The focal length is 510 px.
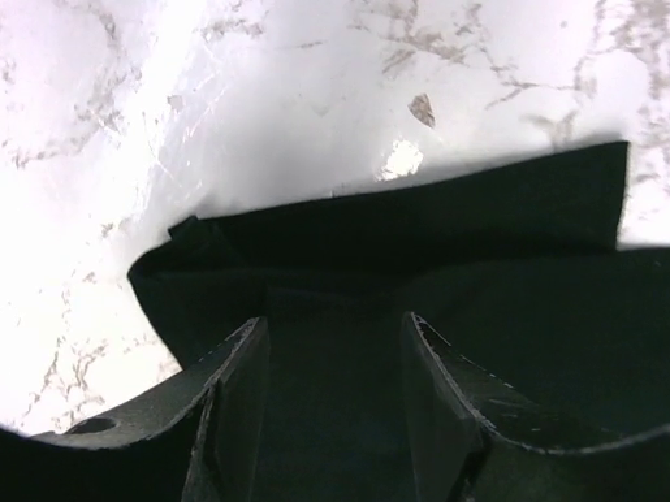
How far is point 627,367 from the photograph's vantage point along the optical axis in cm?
19.6

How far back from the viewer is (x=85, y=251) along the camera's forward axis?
167 mm

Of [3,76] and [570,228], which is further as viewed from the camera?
[570,228]

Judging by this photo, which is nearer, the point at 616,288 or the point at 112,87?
the point at 112,87

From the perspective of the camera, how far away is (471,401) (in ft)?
0.278

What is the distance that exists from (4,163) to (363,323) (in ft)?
0.411

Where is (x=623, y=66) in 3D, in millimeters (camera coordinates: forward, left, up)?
(162, -92, 58)

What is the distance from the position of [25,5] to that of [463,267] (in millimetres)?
152

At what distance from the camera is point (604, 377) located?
197 mm

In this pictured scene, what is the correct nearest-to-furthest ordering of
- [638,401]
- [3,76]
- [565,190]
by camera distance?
1. [3,76]
2. [565,190]
3. [638,401]

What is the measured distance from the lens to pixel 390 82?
0.156 metres

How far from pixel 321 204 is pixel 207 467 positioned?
10.2 cm

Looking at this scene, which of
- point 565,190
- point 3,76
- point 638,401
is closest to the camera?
point 3,76

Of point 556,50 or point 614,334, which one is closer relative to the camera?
point 556,50

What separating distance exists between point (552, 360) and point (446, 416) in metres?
0.127

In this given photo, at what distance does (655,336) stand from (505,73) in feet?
0.388

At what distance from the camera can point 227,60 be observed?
0.489 ft

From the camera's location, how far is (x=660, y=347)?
19.5cm

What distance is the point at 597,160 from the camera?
0.561 ft

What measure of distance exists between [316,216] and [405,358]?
2.21 inches

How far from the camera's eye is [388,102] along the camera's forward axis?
0.158m

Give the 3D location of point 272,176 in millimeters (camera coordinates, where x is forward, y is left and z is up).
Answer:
(164, 20, 24)

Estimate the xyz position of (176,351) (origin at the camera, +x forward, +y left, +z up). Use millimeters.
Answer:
(181, 57, -36)
